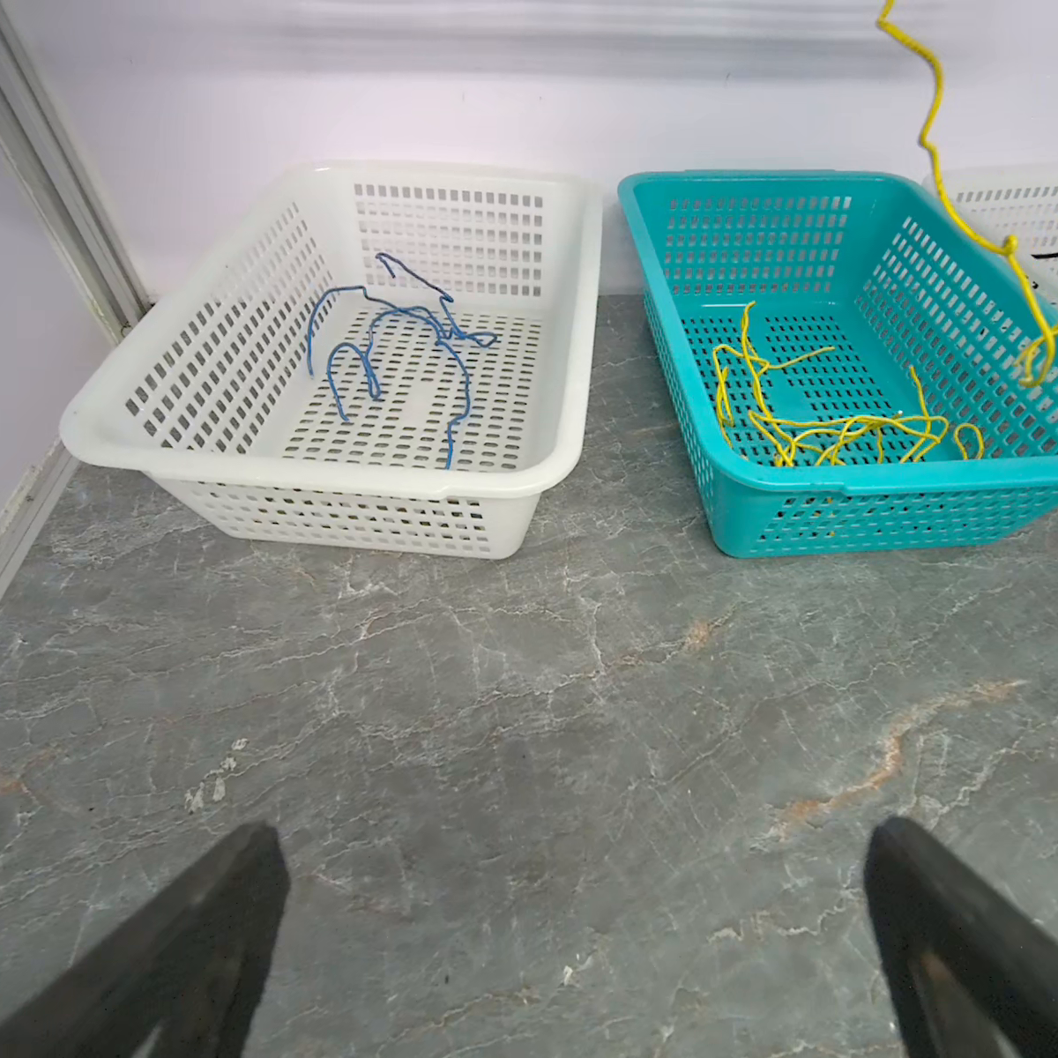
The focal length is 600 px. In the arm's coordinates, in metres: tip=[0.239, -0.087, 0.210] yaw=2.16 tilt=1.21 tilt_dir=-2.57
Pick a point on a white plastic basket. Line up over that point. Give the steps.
White plastic basket: at (203, 406)
Where the gripper would land: (537, 1014)
Gap right in the picture ≈ -0.220 m
Gap up in the picture ≈ 0.281 m
Picture right, in the arm's axes = (cos(yaw), sin(yaw)) = (cos(2.16), sin(2.16)) = (-0.556, 0.831)
Picture up, in the arm's axes = (-sin(yaw), cos(yaw)) = (-0.831, -0.556)
Move = gap right · picture right + gap up · picture up = -0.220 · (-0.556, 0.831) + 0.281 · (-0.831, -0.556) = (-0.111, -0.339) m
Target = tip + move = (0.239, -0.087) + (-0.111, -0.339) = (0.128, -0.426) m
Distance to move = √((-0.111)² + (-0.339)²) = 0.357 m
Already lined up (within 0.02 m)? 0.357 ≥ 0.02, so no
